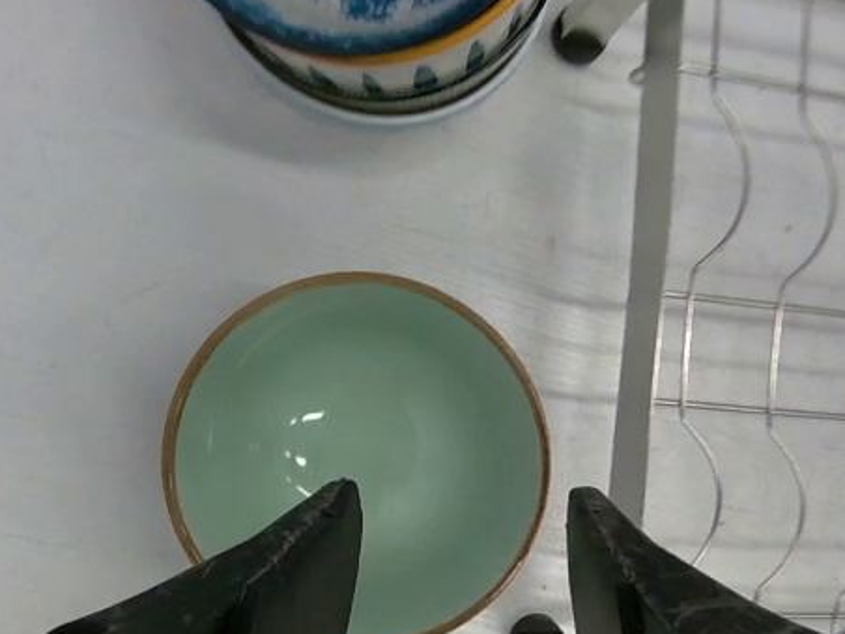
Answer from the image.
### What is the Euclidean distance from the gripper fingertips to the pale mint green bowl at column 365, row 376?
[A] 7.9in
[B] 12.5in
[C] 5.0in
[C] 5.0in

